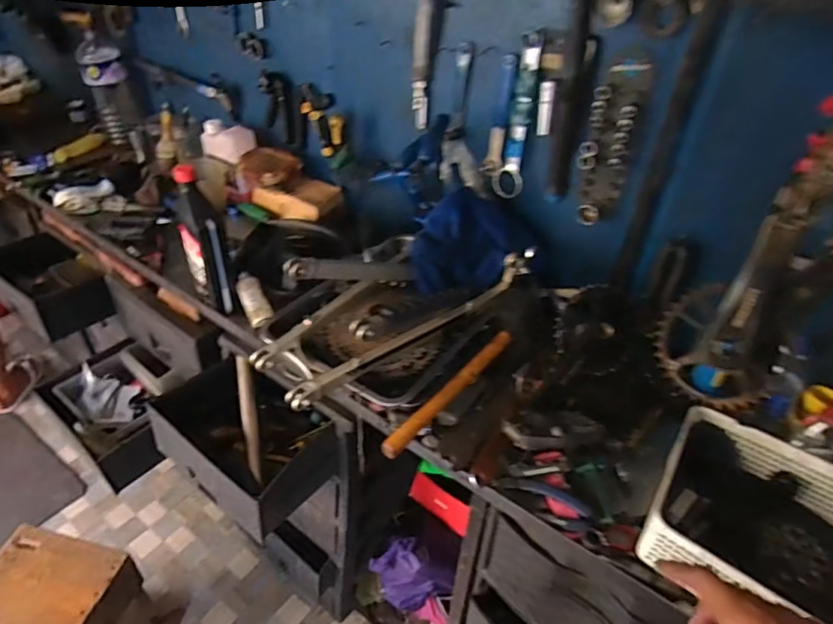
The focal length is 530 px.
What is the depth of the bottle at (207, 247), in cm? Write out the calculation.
Endpoints: (184, 162), (226, 314)
Real size ~ 27.8 cm
Size in pixels = sqrt((226 - 184)**2 + (314 - 162)**2) = 158 px
Distance = focal length * real size / size in pixels = 530 * 27.8 / 158 = 93.3 cm
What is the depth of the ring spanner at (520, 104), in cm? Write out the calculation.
Endpoints: (531, 31), (505, 199)
Real size ~ 28.1 cm
Size in pixels = sqrt((531 - 505)**2 + (199 - 31)**2) = 170 px
Distance = focal length * real size / size in pixels = 530 * 28.1 / 170 = 87.6 cm
